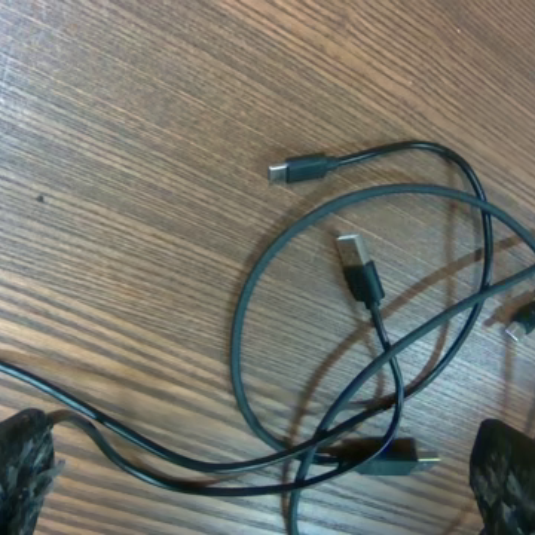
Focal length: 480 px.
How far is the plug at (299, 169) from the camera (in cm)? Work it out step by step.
Real span ≈ 2.7 cm
Edges: (270, 174), (336, 163)
Span in pixels = √((336 - 270)² + (174 - 163)²) = 67 px
Depth = focal length · real span / span in pixels = 480 · 2.7 / 67 = 19.3 cm
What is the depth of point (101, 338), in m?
0.177
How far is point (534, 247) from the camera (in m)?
0.229
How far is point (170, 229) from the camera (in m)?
0.180
